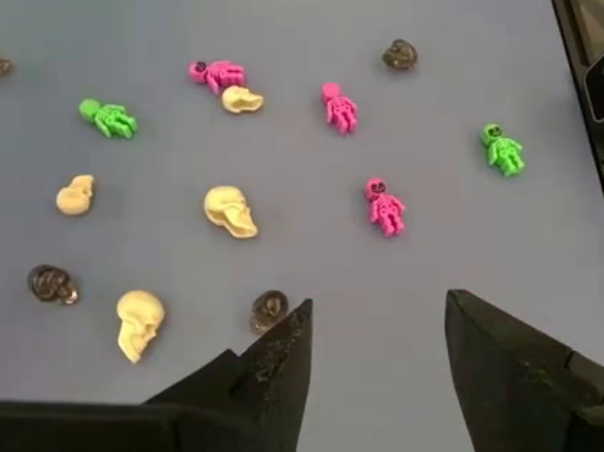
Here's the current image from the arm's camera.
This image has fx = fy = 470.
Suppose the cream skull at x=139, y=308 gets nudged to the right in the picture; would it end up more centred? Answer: yes
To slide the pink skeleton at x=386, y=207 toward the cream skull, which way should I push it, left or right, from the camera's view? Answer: left
